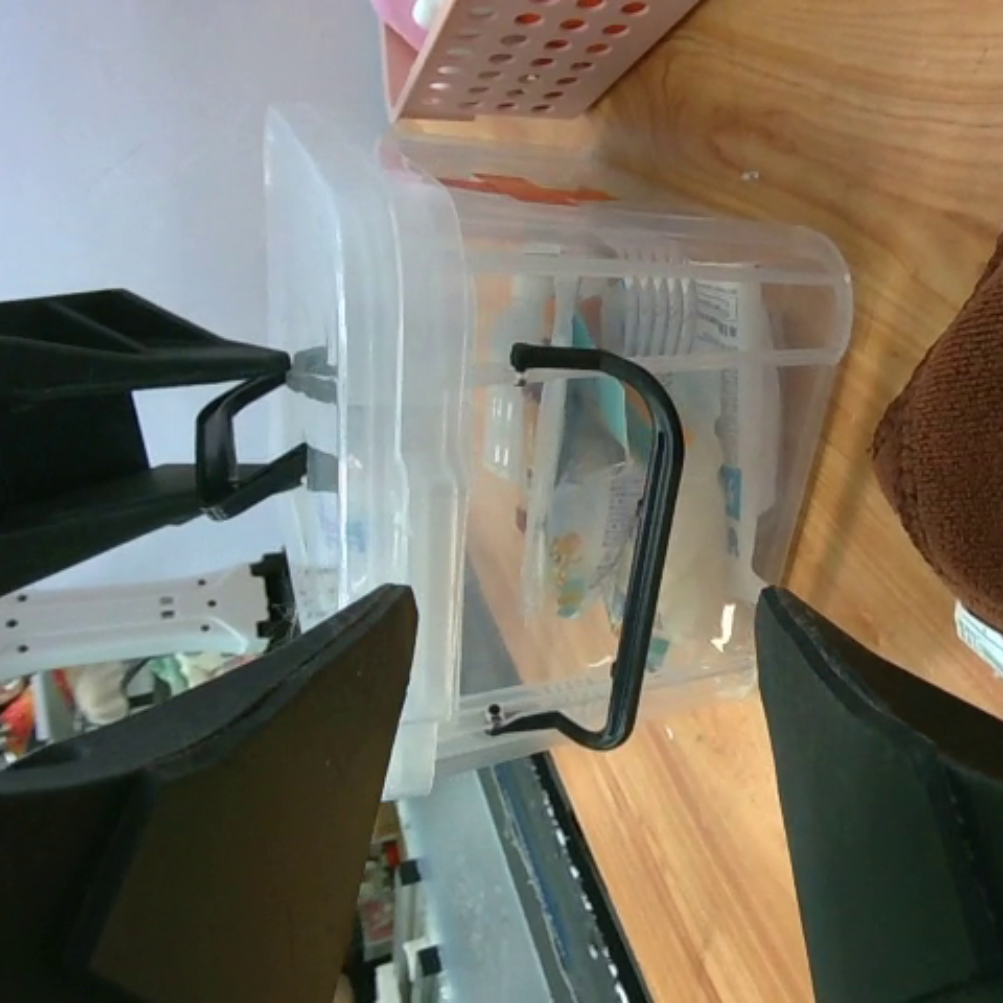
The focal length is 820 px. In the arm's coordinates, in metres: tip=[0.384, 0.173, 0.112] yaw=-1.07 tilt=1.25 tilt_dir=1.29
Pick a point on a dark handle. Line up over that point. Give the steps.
Dark handle: pixel (529, 356)
Where the gripper would land: (968, 555)
Error right in the picture ≈ -0.035 m
Error up in the picture ≈ 0.045 m
Picture right, in the arm's axes = (cos(yaw), sin(yaw)) = (cos(-1.07), sin(-1.07)) = (0.480, -0.877)
Picture up, in the arm's axes = (-sin(yaw), cos(yaw)) = (0.877, 0.480)
Move = error right * picture right + error up * picture up = -0.035 * (0.480, -0.877) + 0.045 * (0.877, 0.480) = (0.023, 0.052) m
New position = tip + move = (0.384, 0.173) + (0.023, 0.052) = (0.407, 0.225) m
Distance to move = sqrt(0.023^2 + 0.052^2) = 0.057 m
Lined up before the move (within 0.02 m)? 0.057 >= 0.02, so no
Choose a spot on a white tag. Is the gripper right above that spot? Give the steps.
White tag: pixel (985, 638)
Where the gripper would land: (968, 555)
Error right in the picture ≈ 0.015 m
Error up in the picture ≈ -0.015 m
Picture right, in the arm's axes = (cos(yaw), sin(yaw)) = (cos(-1.07), sin(-1.07)) = (0.480, -0.877)
Picture up, in the arm's axes = (-sin(yaw), cos(yaw)) = (0.877, 0.480)
Move = error right * picture right + error up * picture up = 0.015 * (0.480, -0.877) + (-0.015) * (0.877, 0.480) = (-0.006, -0.020) m
New position = tip + move = (0.384, 0.173) + (-0.006, -0.020) = (0.378, 0.153) m
Distance to move = sqrt((-0.006)^2 + (-0.020)^2) = 0.021 m
Lined up (within 0.02 m)? 0.021 >= 0.02, so no
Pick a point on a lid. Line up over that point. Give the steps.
Lid: pixel (370, 402)
Where the gripper would land: (968, 555)
Error right in the picture ≈ -0.041 m
Error up in the picture ≈ 0.036 m
Picture right, in the arm's axes = (cos(yaw), sin(yaw)) = (cos(-1.07), sin(-1.07)) = (0.480, -0.877)
Picture up, in the arm's axes = (-sin(yaw), cos(yaw)) = (0.877, 0.480)
Move = error right * picture right + error up * picture up = -0.041 * (0.480, -0.877) + 0.036 * (0.877, 0.480) = (0.012, 0.053) m
New position = tip + move = (0.384, 0.173) + (0.012, 0.053) = (0.396, 0.226) m
Distance to move = sqrt(0.012^2 + 0.053^2) = 0.054 m
Lined up before the move (within 0.02 m)? 0.054 >= 0.02, so no
